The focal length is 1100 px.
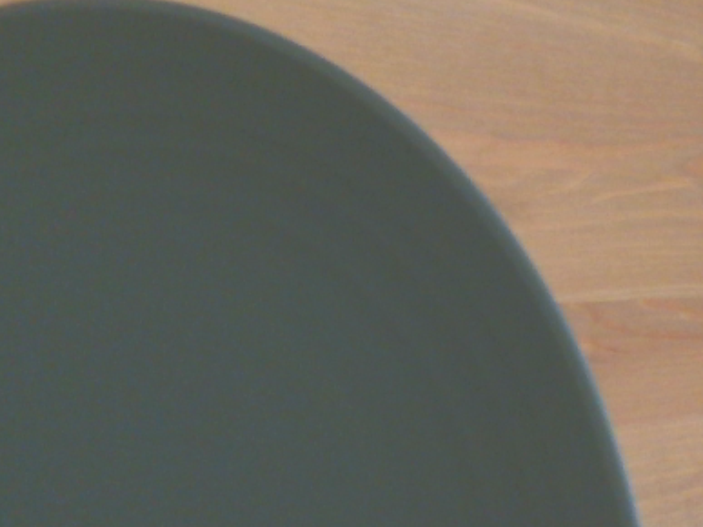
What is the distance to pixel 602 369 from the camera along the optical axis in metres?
0.380

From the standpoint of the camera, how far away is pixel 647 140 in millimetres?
394

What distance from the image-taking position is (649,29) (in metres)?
0.395

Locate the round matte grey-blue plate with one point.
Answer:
(211, 378)

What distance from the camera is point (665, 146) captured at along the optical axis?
40.0 cm

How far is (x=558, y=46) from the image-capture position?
370mm

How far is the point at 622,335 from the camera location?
38.6 centimetres

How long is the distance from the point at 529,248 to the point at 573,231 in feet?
0.069

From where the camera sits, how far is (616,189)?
385mm

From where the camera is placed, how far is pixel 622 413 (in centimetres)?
38.5

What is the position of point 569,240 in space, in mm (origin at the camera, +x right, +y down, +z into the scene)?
(74, -8, 371)

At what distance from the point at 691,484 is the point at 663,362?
4.8 cm

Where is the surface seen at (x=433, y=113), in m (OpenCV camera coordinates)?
(0.025, -0.046, 0.339)

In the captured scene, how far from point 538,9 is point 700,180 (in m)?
0.099

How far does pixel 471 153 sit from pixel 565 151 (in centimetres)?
4.3
